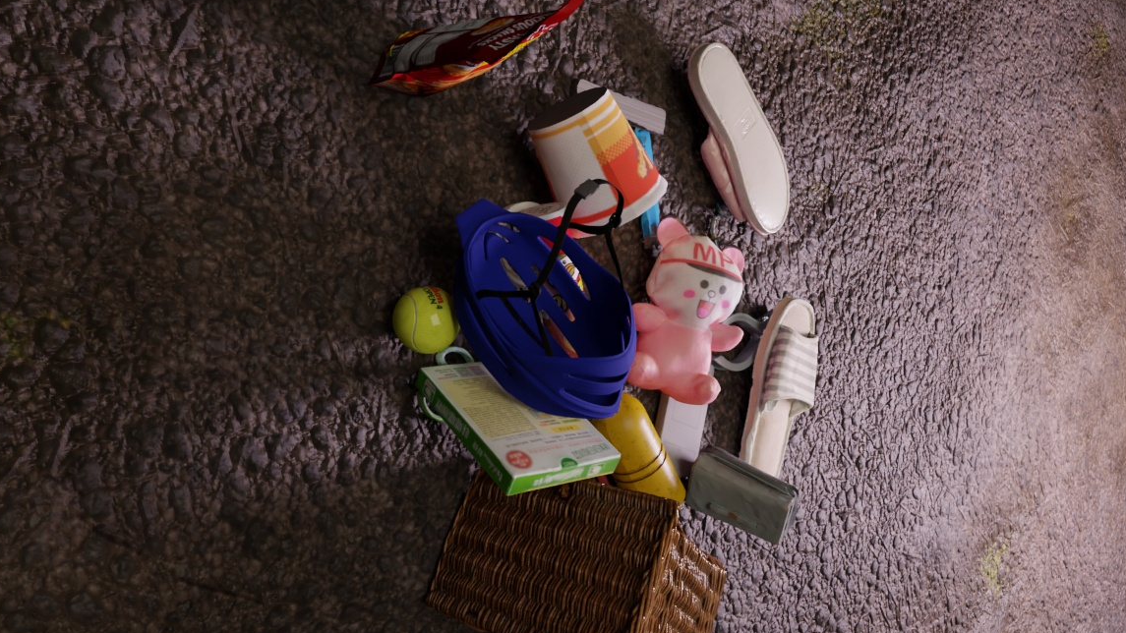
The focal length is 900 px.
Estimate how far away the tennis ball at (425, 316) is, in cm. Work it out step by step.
Opposite edges: (426, 286), (426, 354)
Physical span across the line of sight: about 6.6 cm
Span in pixels = 354 - 286 = 68 px
Distance from the camera = focal length * physical span / span in pixels = 900 * 6.6 / 68 = 87.4 cm
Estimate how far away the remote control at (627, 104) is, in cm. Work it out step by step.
Opposite edges: (572, 88), (665, 123)
Physical span across the line of sight: about 11.8 cm
Span in pixels = sqrt((665 - 572)^2 + (123 - 88)^2) = 99 px
Distance from the camera = focal length * physical span / span in pixels = 900 * 11.8 / 99 = 107.3 cm
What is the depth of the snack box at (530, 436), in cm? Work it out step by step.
Opposite edges: (417, 372), (608, 474)
Physical span across the line of sight: about 20.8 cm
Span in pixels = sqrt((608 - 417)^2 + (474 - 372)^2) = 217 px
Distance from the camera = focal length * physical span / span in pixels = 900 * 20.8 / 217 = 86.3 cm
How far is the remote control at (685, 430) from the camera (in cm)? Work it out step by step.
Opposite edges: (694, 404), (679, 476)
Physical span across the line of sight: about 9.2 cm
Span in pixels = sqrt((694 - 679)^2 + (476 - 404)^2) = 74 px
Distance from the camera = focal length * physical span / span in pixels = 900 * 9.2 / 74 = 111.9 cm
